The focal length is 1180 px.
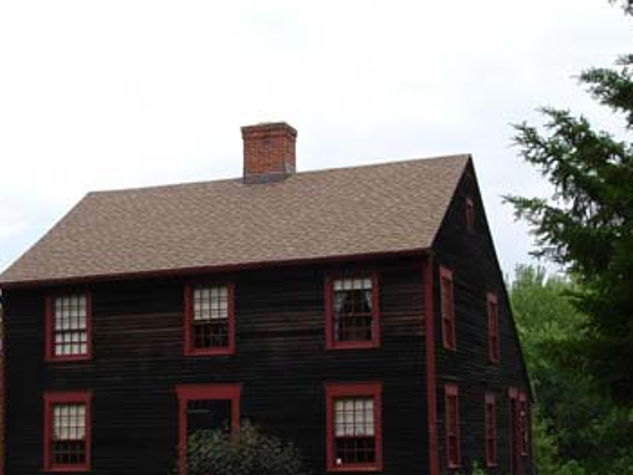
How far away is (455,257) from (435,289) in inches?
93.9

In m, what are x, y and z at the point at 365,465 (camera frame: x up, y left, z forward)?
(-5.07, -1.09, 26.21)

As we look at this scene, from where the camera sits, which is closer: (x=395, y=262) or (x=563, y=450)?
(x=395, y=262)

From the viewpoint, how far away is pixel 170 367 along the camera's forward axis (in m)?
28.4

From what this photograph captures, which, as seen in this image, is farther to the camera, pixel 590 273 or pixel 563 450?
pixel 563 450

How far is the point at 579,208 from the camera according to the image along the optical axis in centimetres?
1382

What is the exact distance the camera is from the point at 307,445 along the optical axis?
2679 centimetres

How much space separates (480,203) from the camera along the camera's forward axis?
107 feet

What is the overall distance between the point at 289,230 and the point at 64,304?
6110 millimetres

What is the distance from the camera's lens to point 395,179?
3061 centimetres

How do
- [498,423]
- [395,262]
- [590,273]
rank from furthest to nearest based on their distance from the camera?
1. [498,423]
2. [395,262]
3. [590,273]

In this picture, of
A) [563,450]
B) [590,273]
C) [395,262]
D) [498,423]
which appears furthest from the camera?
[563,450]

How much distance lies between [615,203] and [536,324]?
47531 mm

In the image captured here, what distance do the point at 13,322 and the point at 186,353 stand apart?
513cm

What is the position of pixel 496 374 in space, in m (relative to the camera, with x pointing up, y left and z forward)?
(-3.78, -4.96, 32.52)

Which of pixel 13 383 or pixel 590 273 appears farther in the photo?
pixel 13 383

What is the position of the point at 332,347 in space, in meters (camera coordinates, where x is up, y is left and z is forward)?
(-2.52, -0.37, 26.98)

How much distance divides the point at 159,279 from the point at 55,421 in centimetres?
453

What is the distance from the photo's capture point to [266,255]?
27.9 m

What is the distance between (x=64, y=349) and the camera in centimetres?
2970

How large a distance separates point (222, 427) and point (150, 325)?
322 centimetres

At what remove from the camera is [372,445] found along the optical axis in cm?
2645

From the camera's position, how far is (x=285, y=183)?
1262 inches
